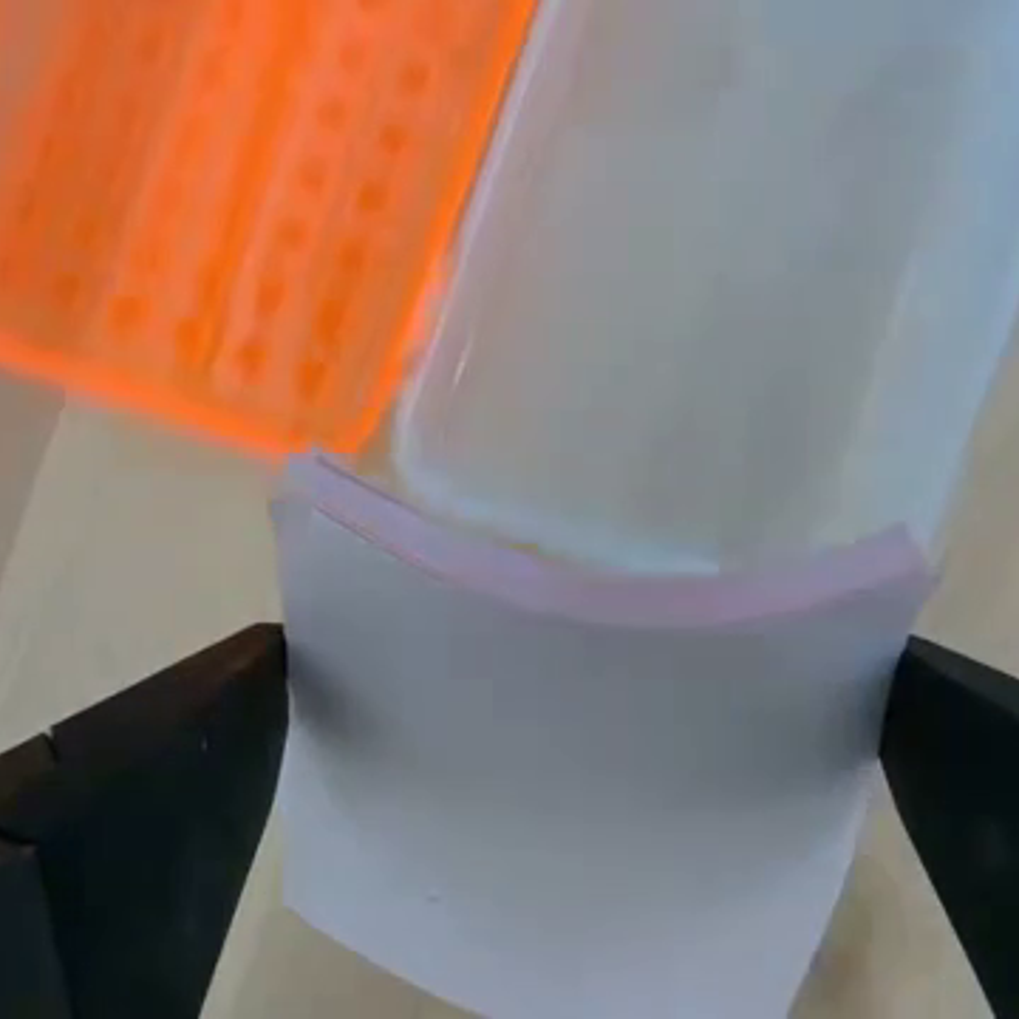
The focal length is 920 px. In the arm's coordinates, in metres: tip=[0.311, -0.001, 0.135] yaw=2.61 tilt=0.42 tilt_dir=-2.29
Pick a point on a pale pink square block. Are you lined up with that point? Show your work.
Pale pink square block: pixel (578, 765)
Going straight down, the gripper lands at: (585, 678)
Error right in the picture ≈ -0.002 m
Error up in the picture ≈ -0.008 m
Picture right, in the arm's axes = (cos(yaw), sin(yaw)) = (cos(2.61), sin(2.61)) = (-0.862, 0.507)
Picture up, in the arm's axes = (-sin(yaw), cos(yaw)) = (-0.507, -0.862)
Move = error right × picture right + error up × picture up = -0.002 × (-0.862, 0.507) + (-0.008) × (-0.507, -0.862) = (0.006, 0.006) m
New position = tip + move = (0.311, -0.001) + (0.006, 0.006) = (0.317, 0.005) m
Distance to move = √(0.006² + 0.006²) = 0.008 m
Lined up (within 0.02 m)? 0.008 < 0.02, so yes
